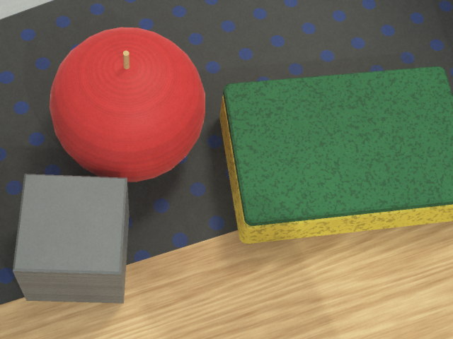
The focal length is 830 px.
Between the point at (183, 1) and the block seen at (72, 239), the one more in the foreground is the block seen at (72, 239).
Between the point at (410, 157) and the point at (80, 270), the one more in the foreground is the point at (80, 270).
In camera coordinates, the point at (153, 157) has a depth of 353 millimeters.
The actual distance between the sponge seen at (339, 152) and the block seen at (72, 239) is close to 126 millimeters.
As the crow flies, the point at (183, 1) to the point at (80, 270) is 176 millimeters.
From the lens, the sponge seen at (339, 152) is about 375 millimeters away.
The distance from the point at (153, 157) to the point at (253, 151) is 47 millimeters.
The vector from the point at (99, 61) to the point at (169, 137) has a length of 43 millimeters.
